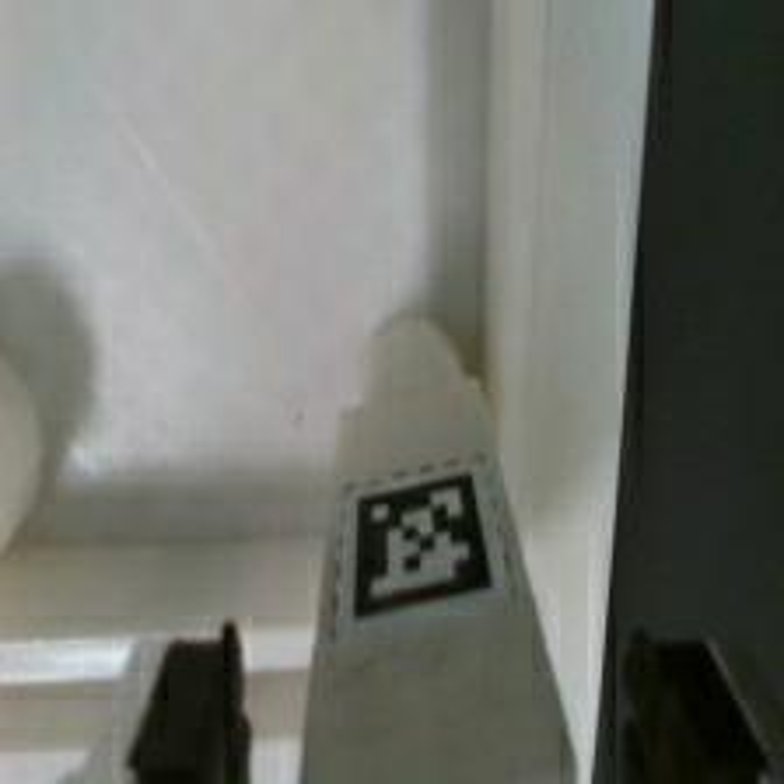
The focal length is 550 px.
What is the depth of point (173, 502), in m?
0.154
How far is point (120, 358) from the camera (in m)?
0.146
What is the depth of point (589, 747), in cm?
14.4
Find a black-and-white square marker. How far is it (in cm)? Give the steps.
Position in the image: (418, 540)
Endpoints: (341, 557), (499, 525)
Size in pixels = sqrt((499 - 341)^2 + (557 - 525)^2) = 161 px
True size: about 2.6 cm
Distance from the camera = focal length * true size / size in pixels = 550 * 2.6 / 161 = 8.9 cm
